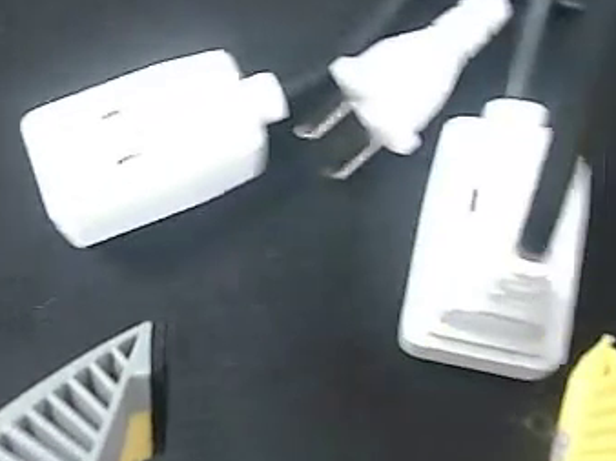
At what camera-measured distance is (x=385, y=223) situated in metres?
0.18

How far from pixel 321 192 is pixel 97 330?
0.192 ft

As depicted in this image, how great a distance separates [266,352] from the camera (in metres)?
0.18

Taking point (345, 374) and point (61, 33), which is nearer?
point (345, 374)

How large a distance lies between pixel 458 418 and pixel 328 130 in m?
0.07

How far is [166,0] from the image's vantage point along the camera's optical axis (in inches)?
7.75

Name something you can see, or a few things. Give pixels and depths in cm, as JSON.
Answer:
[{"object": "slotted socket", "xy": [154, 143], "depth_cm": 17.1}]

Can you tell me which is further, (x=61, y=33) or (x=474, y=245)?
(x=61, y=33)

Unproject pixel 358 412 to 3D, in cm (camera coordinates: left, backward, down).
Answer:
(-1.0, -17.3, 3.7)

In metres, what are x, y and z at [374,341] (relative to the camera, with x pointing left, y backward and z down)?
(-0.014, -0.176, 0.023)

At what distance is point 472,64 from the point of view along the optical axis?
0.614 feet

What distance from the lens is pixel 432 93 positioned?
0.18m

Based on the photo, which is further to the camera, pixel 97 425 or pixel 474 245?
pixel 474 245

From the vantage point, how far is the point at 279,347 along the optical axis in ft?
0.58

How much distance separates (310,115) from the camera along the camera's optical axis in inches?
7.37

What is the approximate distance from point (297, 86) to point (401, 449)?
81 millimetres

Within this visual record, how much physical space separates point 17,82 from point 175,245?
0.192ft

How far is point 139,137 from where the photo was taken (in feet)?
0.56
